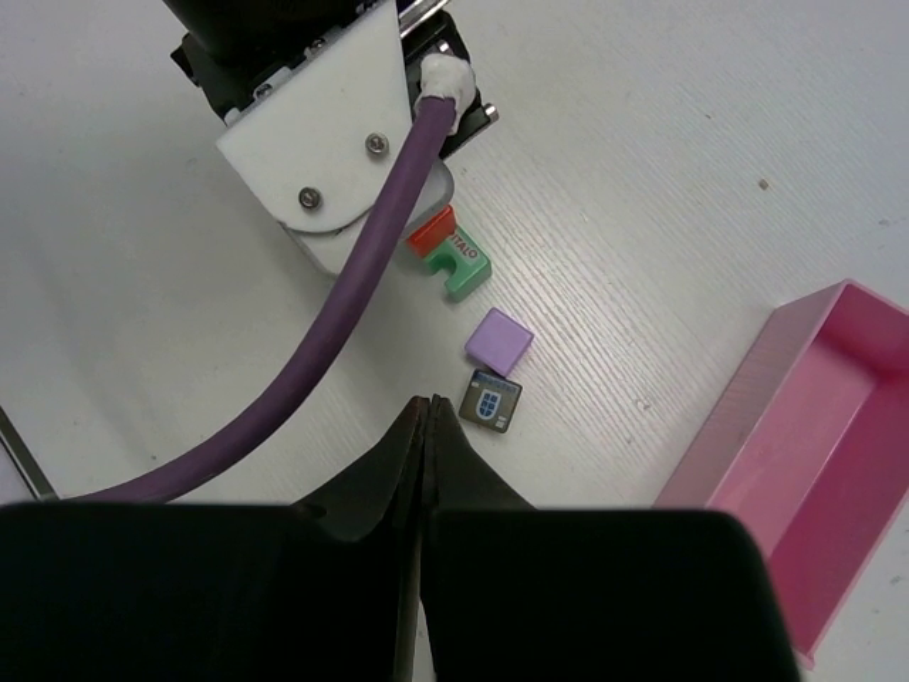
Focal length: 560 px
60 mm of clearance, enough for the purple block located at (500, 341)?

Yes

how far the pink tray located at (800, 451) from the purple block located at (500, 341)
[mm]

187

